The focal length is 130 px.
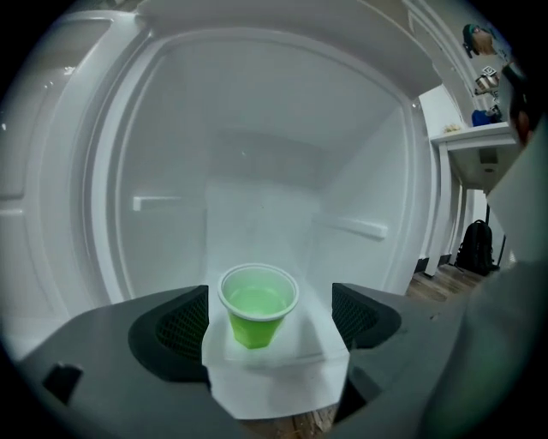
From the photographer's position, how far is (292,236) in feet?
0.780

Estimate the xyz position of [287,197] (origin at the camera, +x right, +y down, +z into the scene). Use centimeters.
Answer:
(2.4, -3.8, 22.7)

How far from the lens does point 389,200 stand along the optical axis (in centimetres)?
10.2

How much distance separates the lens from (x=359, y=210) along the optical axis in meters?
0.143

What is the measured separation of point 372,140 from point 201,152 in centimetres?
24.0

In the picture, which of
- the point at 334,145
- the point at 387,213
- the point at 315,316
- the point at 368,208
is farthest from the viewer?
the point at 334,145

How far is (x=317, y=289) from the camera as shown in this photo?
0.207 meters

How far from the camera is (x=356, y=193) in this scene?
0.150 meters

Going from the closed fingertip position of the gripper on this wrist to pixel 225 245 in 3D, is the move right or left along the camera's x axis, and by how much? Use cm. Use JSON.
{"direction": "left", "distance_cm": 9.4}

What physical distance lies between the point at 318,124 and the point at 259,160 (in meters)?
0.113

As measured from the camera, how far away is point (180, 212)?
0.135m

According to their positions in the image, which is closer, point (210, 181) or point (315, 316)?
point (315, 316)

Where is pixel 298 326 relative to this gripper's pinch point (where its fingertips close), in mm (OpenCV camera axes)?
(28, 102, 45)

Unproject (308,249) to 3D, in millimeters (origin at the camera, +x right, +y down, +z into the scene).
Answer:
(69, 61, 246)

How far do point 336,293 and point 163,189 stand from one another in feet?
0.546

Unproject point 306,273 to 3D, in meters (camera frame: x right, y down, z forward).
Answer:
(0.068, 0.112, 0.249)

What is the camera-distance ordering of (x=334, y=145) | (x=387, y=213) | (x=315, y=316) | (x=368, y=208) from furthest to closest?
1. (x=334, y=145)
2. (x=315, y=316)
3. (x=368, y=208)
4. (x=387, y=213)

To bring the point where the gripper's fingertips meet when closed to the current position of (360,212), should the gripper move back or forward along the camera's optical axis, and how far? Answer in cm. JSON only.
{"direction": "forward", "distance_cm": 3.0}

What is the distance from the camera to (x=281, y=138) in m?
0.203

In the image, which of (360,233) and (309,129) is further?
(309,129)

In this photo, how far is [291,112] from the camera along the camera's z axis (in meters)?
0.165

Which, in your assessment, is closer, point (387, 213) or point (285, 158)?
point (387, 213)

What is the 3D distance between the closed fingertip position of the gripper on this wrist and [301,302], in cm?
13.3

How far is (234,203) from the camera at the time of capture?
0.214 m

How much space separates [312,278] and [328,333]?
10.3cm

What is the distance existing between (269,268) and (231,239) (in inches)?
5.82

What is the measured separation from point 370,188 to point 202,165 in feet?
0.793
